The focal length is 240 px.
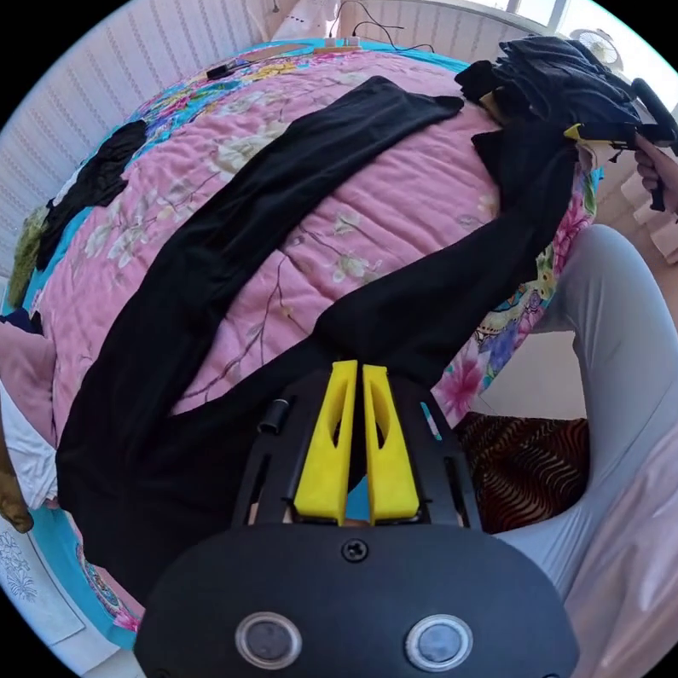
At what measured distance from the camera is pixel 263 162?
31.3 cm

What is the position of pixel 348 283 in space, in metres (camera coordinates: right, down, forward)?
(0.010, -0.060, 0.259)

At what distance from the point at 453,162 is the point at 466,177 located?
3.9 cm

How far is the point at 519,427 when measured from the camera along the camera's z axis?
0.397 m

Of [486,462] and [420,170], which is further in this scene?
[486,462]

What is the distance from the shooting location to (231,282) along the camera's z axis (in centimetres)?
25.7

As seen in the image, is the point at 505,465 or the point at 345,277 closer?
the point at 345,277

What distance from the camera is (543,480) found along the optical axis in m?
0.245

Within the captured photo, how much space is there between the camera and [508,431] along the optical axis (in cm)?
41.8

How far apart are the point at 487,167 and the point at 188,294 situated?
0.468 meters

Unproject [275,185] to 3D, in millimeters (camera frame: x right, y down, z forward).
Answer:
(-90, -207, 286)

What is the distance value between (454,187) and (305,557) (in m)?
0.398

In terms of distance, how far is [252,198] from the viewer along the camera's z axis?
0.286m

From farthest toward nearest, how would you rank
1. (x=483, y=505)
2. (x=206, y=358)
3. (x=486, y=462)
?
(x=486, y=462) → (x=483, y=505) → (x=206, y=358)

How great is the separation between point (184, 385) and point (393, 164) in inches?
15.85

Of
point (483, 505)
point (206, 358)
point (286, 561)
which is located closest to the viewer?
point (286, 561)

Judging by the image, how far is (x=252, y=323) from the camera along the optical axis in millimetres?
259

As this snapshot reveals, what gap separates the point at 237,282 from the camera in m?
0.259

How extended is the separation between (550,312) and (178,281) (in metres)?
0.598

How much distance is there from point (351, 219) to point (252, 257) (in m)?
0.129

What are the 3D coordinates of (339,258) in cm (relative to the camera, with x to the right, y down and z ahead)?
(-0.1, -9.2, 26.9)

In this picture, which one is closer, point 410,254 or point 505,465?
point 410,254

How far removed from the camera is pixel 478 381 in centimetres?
27.6
